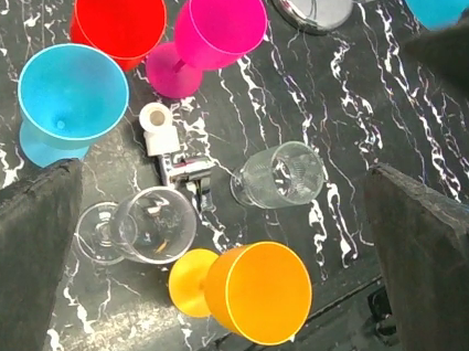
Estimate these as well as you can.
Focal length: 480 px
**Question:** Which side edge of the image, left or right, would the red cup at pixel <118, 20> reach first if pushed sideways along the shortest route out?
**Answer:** Left

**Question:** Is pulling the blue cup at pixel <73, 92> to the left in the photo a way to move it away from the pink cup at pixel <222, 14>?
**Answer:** Yes

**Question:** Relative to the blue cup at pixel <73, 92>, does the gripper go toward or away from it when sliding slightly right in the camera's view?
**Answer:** Away from

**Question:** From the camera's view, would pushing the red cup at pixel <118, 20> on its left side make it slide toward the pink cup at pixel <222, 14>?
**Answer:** Yes

